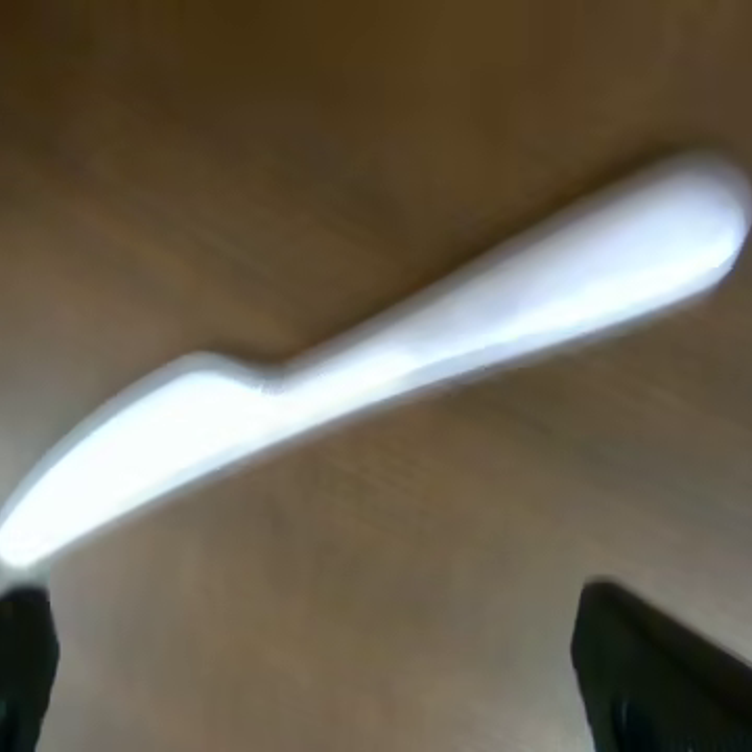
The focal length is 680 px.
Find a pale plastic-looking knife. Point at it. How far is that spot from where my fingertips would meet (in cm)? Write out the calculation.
Where the fingertips would meet: at (313, 617), depth ~ 9.5 cm
Pale plastic-looking knife: at (636, 249), depth ~ 12.9 cm
Ahead = object depth - fingertip depth = 12.9 - 9.5 = 3.4 cm
Right of the fingertips ~ 6.1 cm
Down from the fingertips ~ -5.8 cm
Distance = sqrt(ahead**2 + right**2 + down**2) = sqrt(3.4**2 + 6.1**2 + (-5.8)**2) = 9.1 cm
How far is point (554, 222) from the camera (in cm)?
13.3
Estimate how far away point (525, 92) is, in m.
0.130
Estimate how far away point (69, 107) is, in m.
0.148
